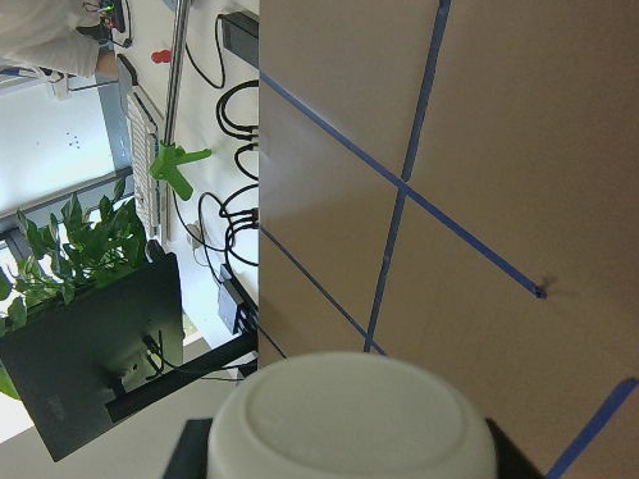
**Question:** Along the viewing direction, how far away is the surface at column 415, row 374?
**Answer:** 13.5 centimetres

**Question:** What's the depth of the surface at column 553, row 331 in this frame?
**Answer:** 47.8 centimetres

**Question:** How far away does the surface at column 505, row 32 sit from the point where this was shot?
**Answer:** 40.1 centimetres

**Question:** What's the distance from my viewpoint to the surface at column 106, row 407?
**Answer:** 118.0 centimetres

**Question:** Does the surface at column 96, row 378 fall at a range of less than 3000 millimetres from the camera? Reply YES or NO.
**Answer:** YES

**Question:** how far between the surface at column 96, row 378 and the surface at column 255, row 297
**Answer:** 32.7 centimetres

